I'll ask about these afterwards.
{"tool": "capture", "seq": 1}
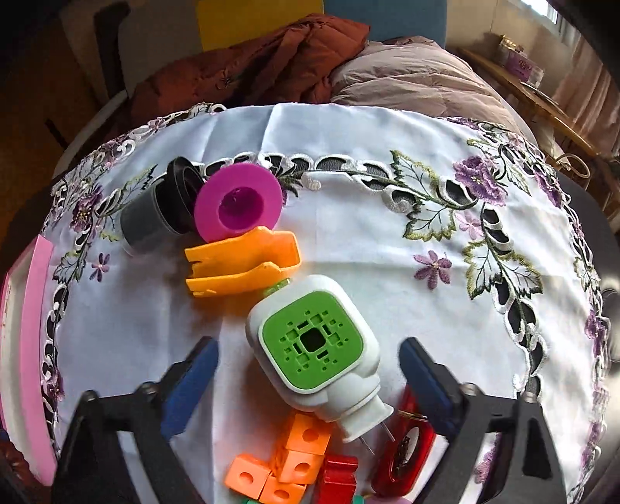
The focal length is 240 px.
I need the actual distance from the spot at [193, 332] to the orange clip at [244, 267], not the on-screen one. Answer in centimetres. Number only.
5.5
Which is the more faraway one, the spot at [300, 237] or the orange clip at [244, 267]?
spot at [300, 237]
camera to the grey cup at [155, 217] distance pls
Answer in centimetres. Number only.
12.2
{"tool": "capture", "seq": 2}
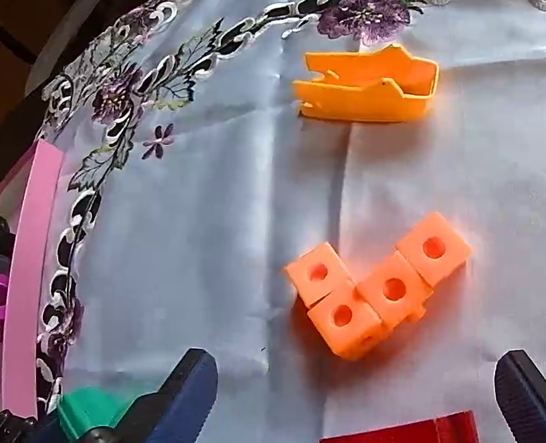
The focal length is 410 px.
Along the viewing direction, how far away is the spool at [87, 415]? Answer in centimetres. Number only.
16.8
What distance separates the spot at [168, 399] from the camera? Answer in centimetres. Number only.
9.5
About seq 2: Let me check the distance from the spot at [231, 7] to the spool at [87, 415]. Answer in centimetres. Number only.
30.6
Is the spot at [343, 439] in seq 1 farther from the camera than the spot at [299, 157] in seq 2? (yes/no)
no
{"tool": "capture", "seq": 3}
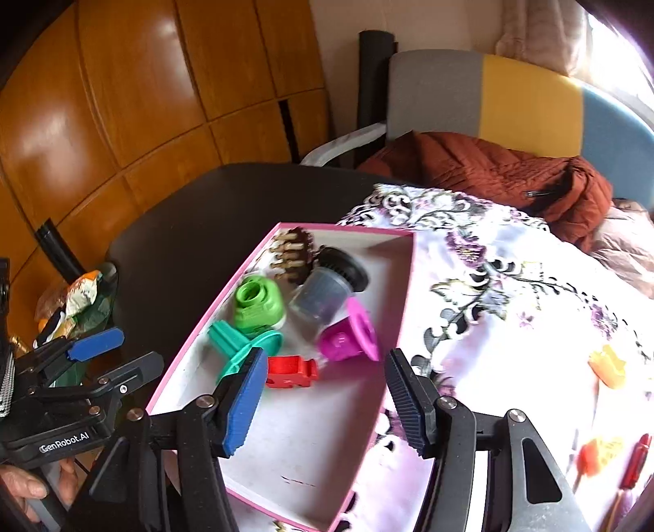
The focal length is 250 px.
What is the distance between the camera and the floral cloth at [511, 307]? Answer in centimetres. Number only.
21.2
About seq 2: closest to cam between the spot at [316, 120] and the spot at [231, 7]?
spot at [316, 120]
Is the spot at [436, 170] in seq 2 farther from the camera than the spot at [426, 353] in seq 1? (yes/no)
yes
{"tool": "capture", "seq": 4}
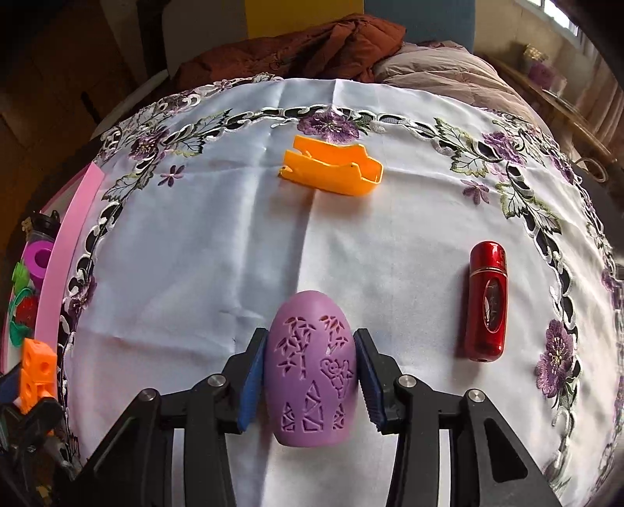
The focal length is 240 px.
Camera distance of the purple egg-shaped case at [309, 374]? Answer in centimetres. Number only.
9.2
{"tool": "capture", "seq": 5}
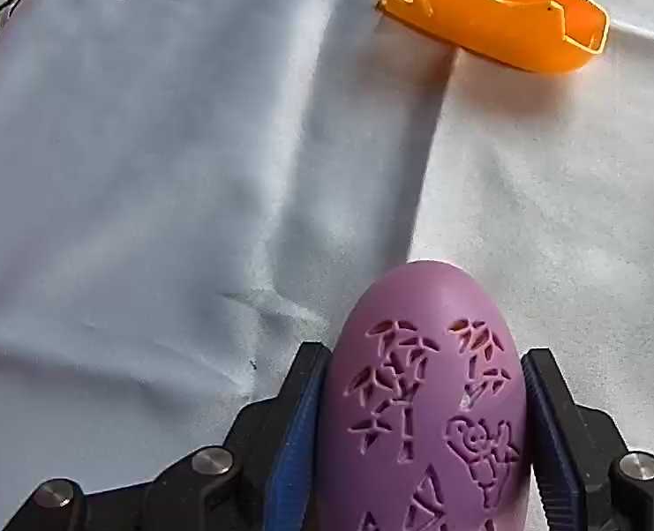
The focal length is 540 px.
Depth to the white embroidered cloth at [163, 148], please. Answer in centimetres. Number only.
15.2
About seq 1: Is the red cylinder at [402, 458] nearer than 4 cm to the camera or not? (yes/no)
no
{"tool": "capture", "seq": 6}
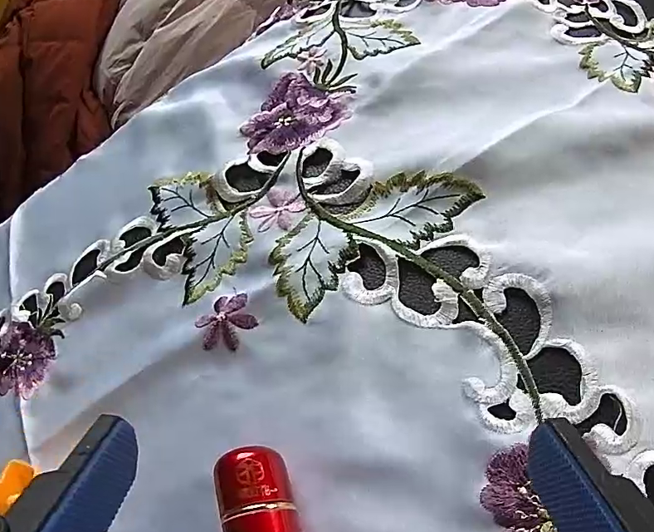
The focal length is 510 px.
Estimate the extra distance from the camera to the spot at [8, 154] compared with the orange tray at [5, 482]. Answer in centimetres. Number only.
30.6
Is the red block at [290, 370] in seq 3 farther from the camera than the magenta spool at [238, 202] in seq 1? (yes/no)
yes
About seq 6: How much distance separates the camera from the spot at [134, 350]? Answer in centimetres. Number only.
22.9
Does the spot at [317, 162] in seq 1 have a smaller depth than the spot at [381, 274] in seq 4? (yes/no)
no
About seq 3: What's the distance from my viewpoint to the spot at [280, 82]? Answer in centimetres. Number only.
89.0
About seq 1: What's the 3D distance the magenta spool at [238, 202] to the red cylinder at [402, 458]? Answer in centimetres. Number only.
17.2
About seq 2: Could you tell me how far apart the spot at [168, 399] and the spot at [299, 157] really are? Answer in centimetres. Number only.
13.8
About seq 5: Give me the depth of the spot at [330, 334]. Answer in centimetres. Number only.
12.9
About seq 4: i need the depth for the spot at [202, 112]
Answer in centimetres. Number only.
23.2
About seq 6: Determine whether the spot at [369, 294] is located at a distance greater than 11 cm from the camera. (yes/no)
yes
